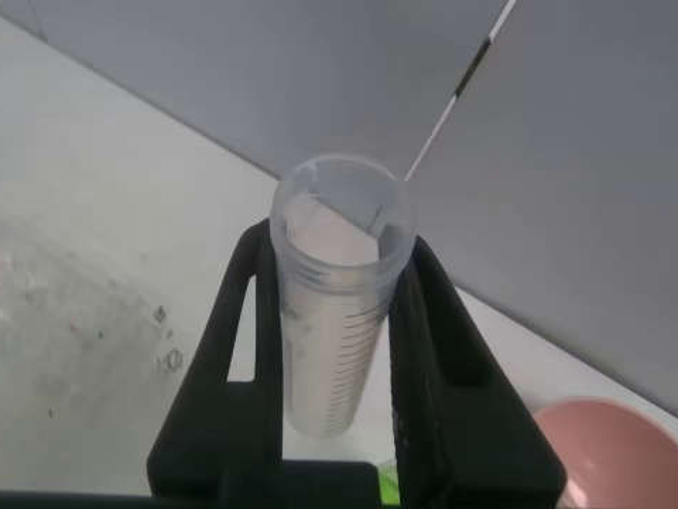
Q: Depth of the point at (380, 364) from the viewer? A rough figure will do. Answer in a sentence.
A: The range from the camera to the point at (380, 364) is 379 mm.
Q: Depth of the point at (473, 386) from the viewer? A rough figure will do. Answer in a sentence.
A: The range from the camera to the point at (473, 386) is 83 mm.
Q: Depth of the point at (312, 91) from the viewer? A rough figure will do. Answer in a sentence.
A: The range from the camera to the point at (312, 91) is 334 mm.
Q: Depth of the point at (466, 168) from the viewer? A rough figure will do. Answer in a sentence.
A: The range from the camera to the point at (466, 168) is 320 mm.
Q: Depth of the point at (230, 410) from the viewer? A rough figure will do. Answer in a sentence.
A: The range from the camera to the point at (230, 410) is 73 mm.
Q: Depth of the point at (175, 50) from the viewer? A rough figure will do. Answer in a sentence.
A: The range from the camera to the point at (175, 50) is 369 mm.
Q: From where this photo was taken, how far away is the point at (215, 338)? A rough figure will do. Answer in a sentence.
A: The distance from the camera to the point at (215, 338) is 87 mm.
Q: Estimate the real-world distance between the point at (230, 410) and the point at (312, 91). A rough figure will do. Answer in a sentence.
A: Going straight from the point at (230, 410) to the point at (312, 91) covers 299 mm.
